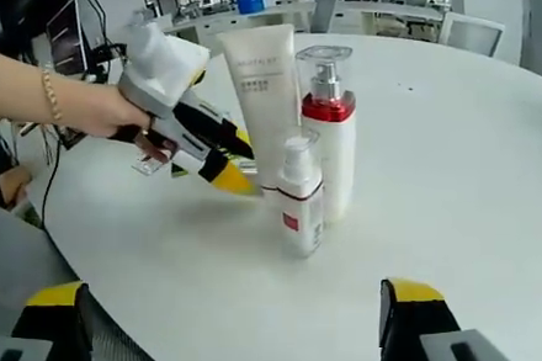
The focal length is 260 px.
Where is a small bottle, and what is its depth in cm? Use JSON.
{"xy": [299, 187], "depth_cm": 17.3}
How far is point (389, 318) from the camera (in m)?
0.070
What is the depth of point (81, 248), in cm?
29.5
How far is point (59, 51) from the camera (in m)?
0.652
